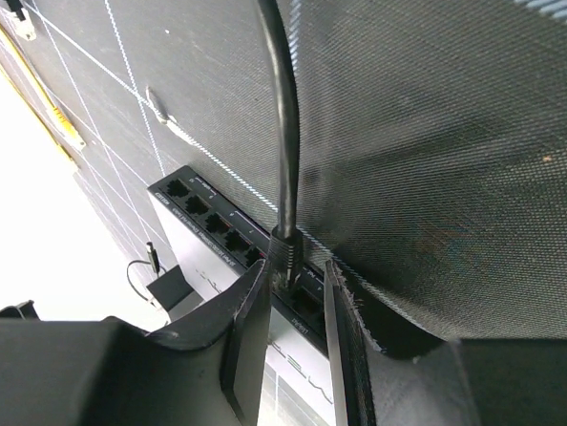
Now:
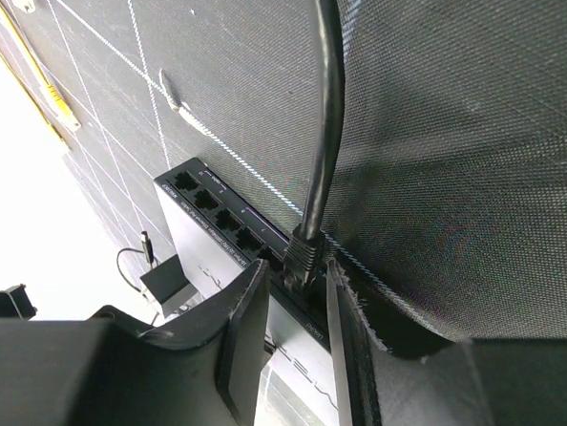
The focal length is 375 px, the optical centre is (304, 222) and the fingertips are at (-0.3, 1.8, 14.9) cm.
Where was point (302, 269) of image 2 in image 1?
[284, 267]
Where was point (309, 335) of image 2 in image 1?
[296, 330]
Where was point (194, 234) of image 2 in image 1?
[188, 239]
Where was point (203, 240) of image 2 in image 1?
[196, 244]
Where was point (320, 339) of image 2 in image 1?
[305, 333]
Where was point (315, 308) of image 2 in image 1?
[301, 305]
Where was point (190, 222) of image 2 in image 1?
[182, 227]
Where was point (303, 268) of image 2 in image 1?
[285, 266]
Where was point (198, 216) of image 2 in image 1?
[188, 221]
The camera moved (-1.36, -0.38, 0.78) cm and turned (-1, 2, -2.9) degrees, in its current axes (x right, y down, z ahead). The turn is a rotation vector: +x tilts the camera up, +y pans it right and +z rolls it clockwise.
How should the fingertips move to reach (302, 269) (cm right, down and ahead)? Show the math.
Same point in image 1: (284, 267)
Lens distortion: small
With the camera's turn undone = (284, 267) rotated by (1, -2, 2.9) degrees = (269, 259)
Parallax in x = 269 − 302 = -33 px
Pixels from centre = 269 − 304 = -35 px
Depth = (focal length × move right − pixels from centre × move ahead) ÷ parallax = (375 × (-1.36) − (-35) × 0.78) ÷ (-33) = (-510 − (-27.3)) ÷ (-33) = -482.7 ÷ (-33) = 14.6 cm
Right of the camera = (x − centre x) × depth ÷ focal length = (302 − 304) × 14.6 ÷ 375 = -0.1 cm
Down from the camera = (y − centre y) × depth ÷ focal length = (269 − 222) × 14.6 ÷ 375 = 1.8 cm
Offset = (right, down, depth) − fingertips = (-0.1, 1.8, 14.6) − (-0.3, 1.8, 14.9) = (0.2, 0.0, -0.3) cm
Between the fingers? yes
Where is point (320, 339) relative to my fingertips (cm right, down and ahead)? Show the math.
Same point in image 1: (305, 333)
Lens distortion: small
With the camera's turn undone = (305, 333) rotated by (1, -2, 2.9) degrees = (287, 326)
Parallax in x = 287 − 320 = -33 px
Pixels from centre = 287 − 304 = -17 px
Depth = (focal length × move right − pixels from centre × move ahead) ÷ parallax = (375 × (-1.36) − (-17) × 0.78) ÷ (-33) = (-510 − (-13.26)) ÷ (-33) = -496.74 ÷ (-33) = 15.1 cm
Right of the camera = (x − centre x) × depth ÷ focal length = (320 − 304) × 15.1 ÷ 375 = 0.6 cm
Down from the camera = (y − centre y) × depth ÷ focal length = (339 − 222) × 15.1 ÷ 375 = 4.7 cm
Offset = (right, down, depth) − fingertips = (0.6, 4.7, 15.1) − (-0.3, 1.8, 14.9) = (0.9, 2.9, 0.2) cm
Between the fingers? no
